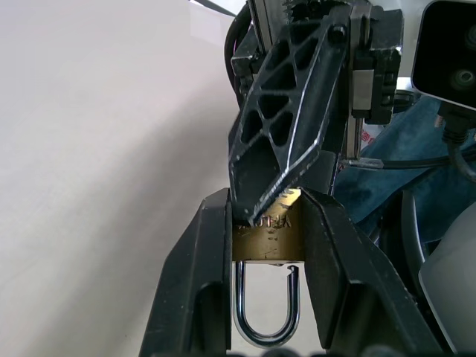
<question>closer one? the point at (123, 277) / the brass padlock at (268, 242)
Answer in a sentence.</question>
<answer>Looking at the point at (123, 277) and the brass padlock at (268, 242), what sits nearer the lens is the brass padlock at (268, 242).</answer>
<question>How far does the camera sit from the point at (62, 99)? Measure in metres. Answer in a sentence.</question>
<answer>Along the camera's viewing axis, the point at (62, 99) is 0.277 m out.</answer>
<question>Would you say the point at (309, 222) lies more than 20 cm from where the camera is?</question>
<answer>No.</answer>
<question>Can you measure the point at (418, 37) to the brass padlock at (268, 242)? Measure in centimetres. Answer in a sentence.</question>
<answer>The segment joining the point at (418, 37) and the brass padlock at (268, 242) has a length of 9.8 cm.</answer>
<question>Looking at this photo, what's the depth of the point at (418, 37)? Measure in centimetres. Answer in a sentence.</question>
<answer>Looking through the camera, the point at (418, 37) is about 11.2 cm away.</answer>
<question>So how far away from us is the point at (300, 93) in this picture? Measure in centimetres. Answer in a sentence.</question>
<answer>The camera is separated from the point at (300, 93) by 8.0 cm.</answer>
